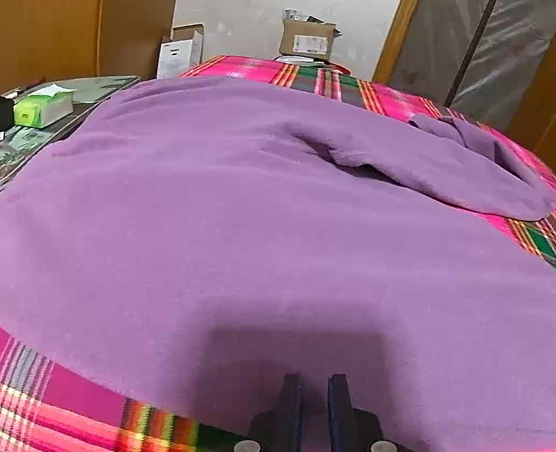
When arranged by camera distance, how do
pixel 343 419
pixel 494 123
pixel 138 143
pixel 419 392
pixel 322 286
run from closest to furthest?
pixel 343 419, pixel 419 392, pixel 322 286, pixel 138 143, pixel 494 123

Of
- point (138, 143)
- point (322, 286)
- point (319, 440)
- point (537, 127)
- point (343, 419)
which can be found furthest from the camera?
point (537, 127)

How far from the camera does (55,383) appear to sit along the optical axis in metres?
0.105

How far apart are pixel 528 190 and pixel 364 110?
21.7cm

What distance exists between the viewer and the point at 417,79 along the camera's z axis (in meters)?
1.518

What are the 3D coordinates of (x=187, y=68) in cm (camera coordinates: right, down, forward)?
(-40.3, -70.4, 130.7)

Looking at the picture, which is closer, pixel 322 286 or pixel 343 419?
pixel 343 419

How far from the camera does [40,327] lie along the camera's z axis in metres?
0.122

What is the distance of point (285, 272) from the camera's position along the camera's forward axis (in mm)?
166

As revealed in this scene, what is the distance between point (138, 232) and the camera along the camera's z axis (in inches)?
6.69

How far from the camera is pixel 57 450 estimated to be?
8.4cm

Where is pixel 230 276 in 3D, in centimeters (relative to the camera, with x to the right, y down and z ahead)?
(-2.3, 2.4, 15.8)

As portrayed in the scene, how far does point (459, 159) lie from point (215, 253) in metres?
0.312

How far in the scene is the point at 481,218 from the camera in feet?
0.819

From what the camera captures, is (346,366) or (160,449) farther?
(346,366)

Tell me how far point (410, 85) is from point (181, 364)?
5.886 ft

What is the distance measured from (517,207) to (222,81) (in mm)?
373

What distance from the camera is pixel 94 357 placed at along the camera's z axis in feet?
0.386

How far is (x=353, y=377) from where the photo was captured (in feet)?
0.419

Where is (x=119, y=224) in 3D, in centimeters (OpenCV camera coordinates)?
(-8.9, -0.4, 17.2)

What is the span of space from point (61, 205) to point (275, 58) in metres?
1.284

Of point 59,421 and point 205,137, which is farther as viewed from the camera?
point 205,137

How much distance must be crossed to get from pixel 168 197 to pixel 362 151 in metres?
0.142
